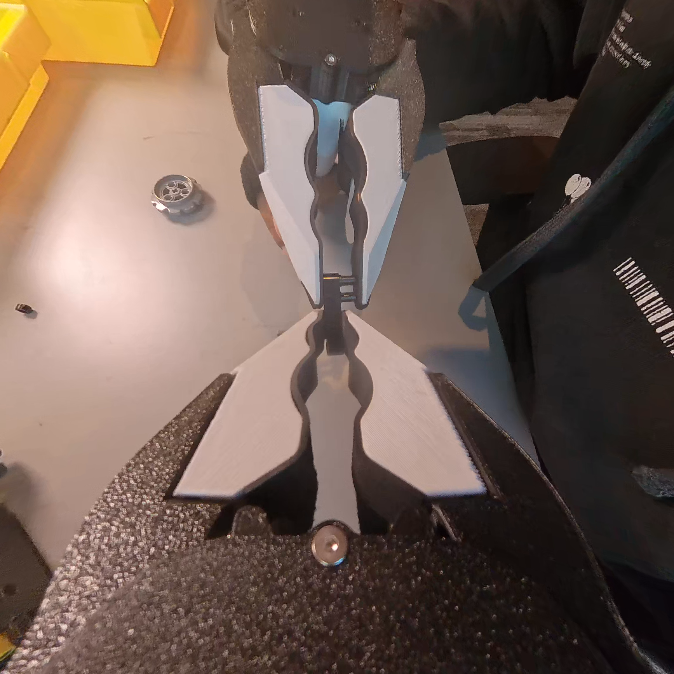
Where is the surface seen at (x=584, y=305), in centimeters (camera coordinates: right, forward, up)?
(14.2, 17.8, 1.8)

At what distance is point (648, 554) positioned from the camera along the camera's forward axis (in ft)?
0.474

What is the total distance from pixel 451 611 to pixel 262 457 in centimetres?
4.5

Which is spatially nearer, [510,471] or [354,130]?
[510,471]

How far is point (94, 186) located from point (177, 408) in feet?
0.694

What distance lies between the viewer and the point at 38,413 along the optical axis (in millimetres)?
193

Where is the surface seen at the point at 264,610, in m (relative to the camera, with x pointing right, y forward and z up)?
(-0.010, 0.044, -0.039)

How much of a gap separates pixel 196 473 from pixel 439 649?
53 mm

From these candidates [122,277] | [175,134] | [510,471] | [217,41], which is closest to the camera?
[510,471]

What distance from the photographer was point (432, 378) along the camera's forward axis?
95mm

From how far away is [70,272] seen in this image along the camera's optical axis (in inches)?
9.21

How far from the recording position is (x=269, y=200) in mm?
146

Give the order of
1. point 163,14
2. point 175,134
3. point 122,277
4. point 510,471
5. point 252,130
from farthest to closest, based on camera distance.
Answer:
point 163,14
point 175,134
point 122,277
point 252,130
point 510,471

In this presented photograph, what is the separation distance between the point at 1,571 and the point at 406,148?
10.64 inches

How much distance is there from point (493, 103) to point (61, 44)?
0.422 meters

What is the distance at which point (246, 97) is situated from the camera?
0.475 ft

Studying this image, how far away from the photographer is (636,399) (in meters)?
0.150

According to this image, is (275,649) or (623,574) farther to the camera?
(623,574)

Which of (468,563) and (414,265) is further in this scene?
(414,265)

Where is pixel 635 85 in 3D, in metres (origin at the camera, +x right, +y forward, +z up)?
(0.149, 0.159, 0.125)

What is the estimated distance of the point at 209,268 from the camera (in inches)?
9.53

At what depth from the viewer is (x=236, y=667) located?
3.9 centimetres

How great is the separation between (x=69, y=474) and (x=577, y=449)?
289 millimetres
